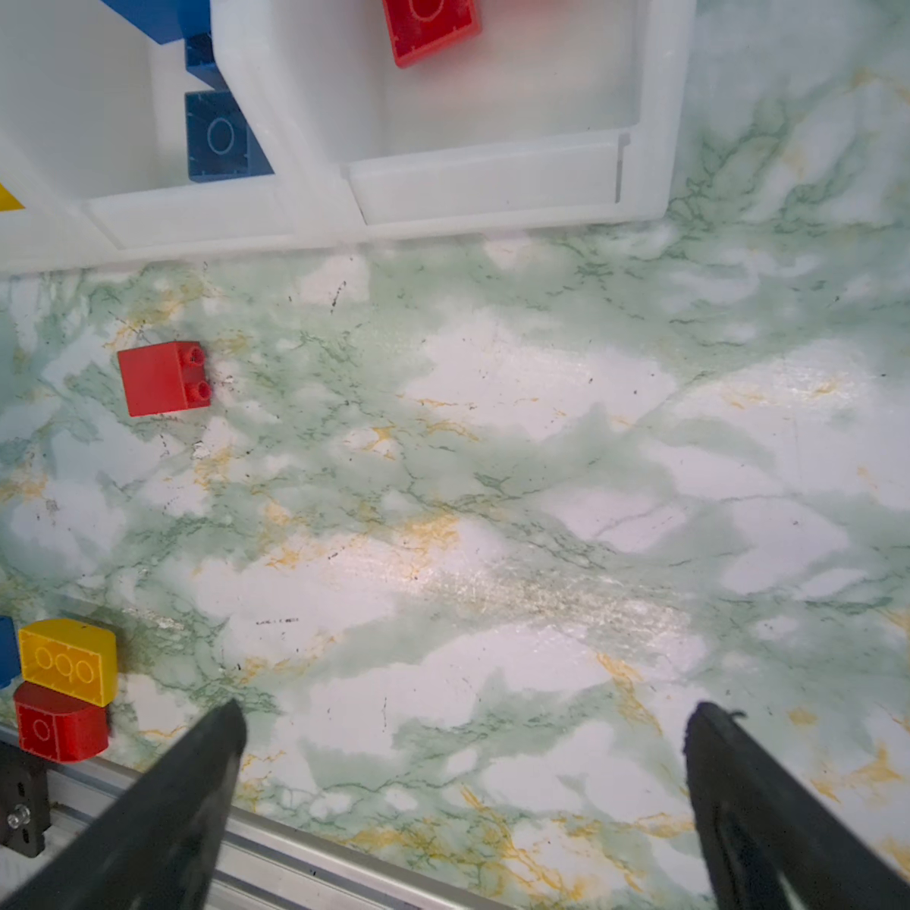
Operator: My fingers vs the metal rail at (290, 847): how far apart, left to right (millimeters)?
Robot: Left: 93 millimeters
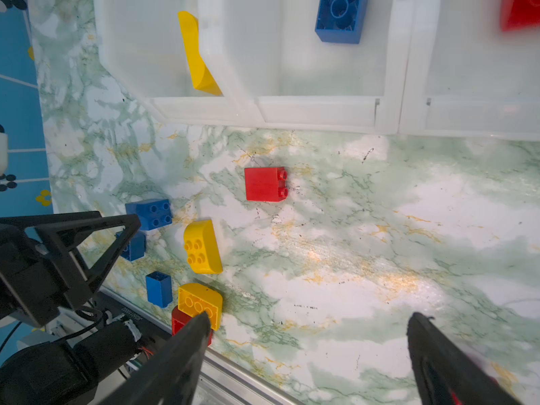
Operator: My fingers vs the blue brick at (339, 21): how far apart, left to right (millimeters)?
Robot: Right: 28 millimeters
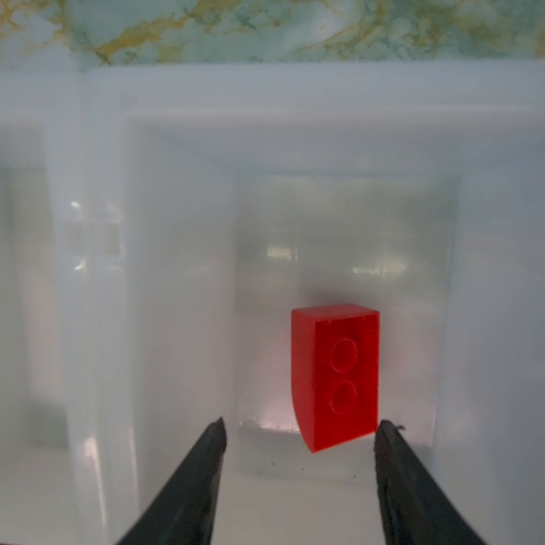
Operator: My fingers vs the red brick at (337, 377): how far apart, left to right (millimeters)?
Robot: Right: 18 millimeters
